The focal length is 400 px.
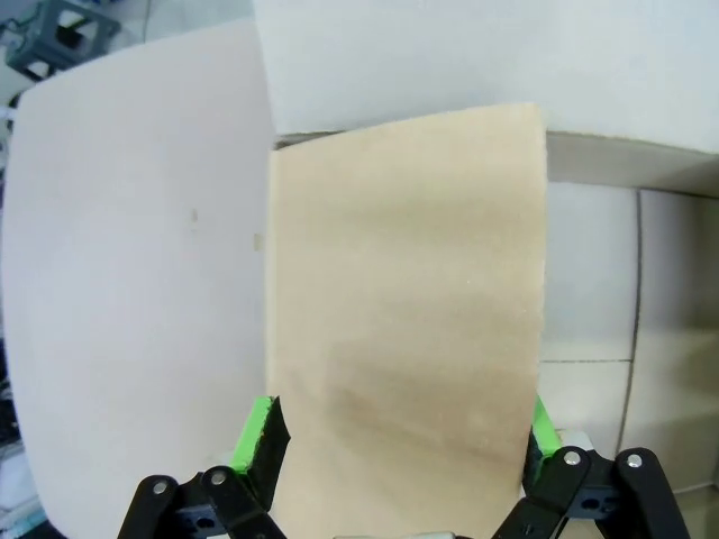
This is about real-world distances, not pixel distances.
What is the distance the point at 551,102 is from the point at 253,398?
0.926ft

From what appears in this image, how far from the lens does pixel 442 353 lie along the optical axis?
0.443 feet

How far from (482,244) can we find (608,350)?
7.88 inches

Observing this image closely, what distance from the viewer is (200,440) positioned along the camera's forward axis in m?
0.32

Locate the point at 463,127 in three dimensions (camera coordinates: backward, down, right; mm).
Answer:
(-126, -55, 32)

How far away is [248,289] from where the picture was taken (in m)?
0.30

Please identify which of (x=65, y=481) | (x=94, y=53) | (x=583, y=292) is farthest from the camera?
(x=94, y=53)

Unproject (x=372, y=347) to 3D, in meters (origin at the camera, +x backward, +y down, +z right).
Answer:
(-0.152, 0.022, 0.002)

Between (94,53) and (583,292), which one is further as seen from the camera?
(94,53)

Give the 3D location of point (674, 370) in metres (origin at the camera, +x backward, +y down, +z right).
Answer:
(-0.247, 0.062, 0.237)

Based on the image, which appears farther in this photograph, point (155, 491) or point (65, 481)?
point (65, 481)

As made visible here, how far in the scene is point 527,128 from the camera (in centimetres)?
11.4

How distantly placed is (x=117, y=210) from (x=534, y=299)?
0.34m

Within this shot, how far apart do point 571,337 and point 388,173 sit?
0.20 m

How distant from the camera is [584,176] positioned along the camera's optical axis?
230 millimetres

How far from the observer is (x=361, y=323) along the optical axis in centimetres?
15.4

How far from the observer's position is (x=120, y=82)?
30.1 centimetres

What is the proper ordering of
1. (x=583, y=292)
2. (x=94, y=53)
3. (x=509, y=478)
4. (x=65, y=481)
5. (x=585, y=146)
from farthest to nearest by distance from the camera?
1. (x=94, y=53)
2. (x=65, y=481)
3. (x=583, y=292)
4. (x=585, y=146)
5. (x=509, y=478)

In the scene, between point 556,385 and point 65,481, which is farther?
point 65,481

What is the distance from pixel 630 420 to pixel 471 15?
291 millimetres

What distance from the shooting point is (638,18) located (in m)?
0.12

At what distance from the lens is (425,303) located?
0.14 meters

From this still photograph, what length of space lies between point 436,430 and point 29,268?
454 millimetres
